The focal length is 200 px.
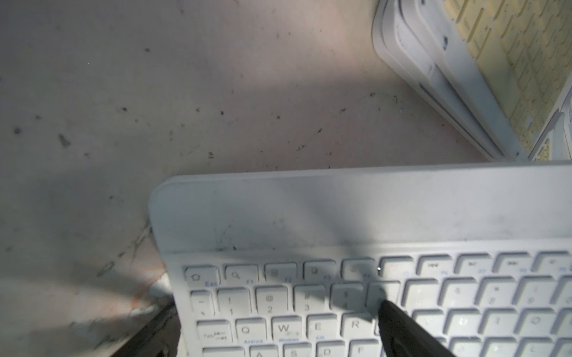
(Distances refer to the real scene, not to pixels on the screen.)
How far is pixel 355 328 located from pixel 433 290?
3.6 cm

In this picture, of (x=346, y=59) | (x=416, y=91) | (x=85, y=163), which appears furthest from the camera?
(x=416, y=91)

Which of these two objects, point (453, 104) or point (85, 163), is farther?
point (453, 104)

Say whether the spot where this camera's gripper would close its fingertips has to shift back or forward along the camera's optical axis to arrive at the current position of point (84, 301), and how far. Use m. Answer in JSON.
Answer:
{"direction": "back", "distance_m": 0.020}

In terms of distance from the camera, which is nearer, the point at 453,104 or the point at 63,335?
the point at 63,335

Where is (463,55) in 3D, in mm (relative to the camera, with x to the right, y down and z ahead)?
(100, -69, 109)

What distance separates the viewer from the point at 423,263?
0.081 metres

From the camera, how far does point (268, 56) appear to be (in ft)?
0.263

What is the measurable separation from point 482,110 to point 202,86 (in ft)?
0.582

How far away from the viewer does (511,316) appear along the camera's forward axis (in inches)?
3.56

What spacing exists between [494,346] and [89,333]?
0.594ft

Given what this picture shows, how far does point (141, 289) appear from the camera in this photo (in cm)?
8.3

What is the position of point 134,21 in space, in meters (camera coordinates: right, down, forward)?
(-0.044, -0.048, 0.061)

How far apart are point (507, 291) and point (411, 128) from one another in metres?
0.093

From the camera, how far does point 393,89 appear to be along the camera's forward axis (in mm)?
117

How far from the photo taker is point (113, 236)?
2.89 inches

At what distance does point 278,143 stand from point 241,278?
0.057 metres

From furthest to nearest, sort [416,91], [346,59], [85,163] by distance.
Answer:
[416,91]
[346,59]
[85,163]

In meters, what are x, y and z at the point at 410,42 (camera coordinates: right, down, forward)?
(0.064, -0.068, 0.098)

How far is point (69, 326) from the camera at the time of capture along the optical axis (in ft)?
0.246

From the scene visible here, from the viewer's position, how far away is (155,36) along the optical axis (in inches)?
2.50

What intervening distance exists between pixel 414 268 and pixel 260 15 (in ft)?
0.365

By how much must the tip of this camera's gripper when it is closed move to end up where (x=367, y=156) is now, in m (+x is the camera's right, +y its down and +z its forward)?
(0.053, -0.069, 0.026)

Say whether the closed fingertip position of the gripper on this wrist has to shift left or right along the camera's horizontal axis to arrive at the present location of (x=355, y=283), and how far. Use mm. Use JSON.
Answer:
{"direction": "right", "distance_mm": 31}

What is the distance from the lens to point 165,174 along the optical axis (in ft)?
0.248

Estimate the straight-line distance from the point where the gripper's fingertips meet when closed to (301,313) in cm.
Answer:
1.4

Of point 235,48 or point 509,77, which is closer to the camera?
point 235,48
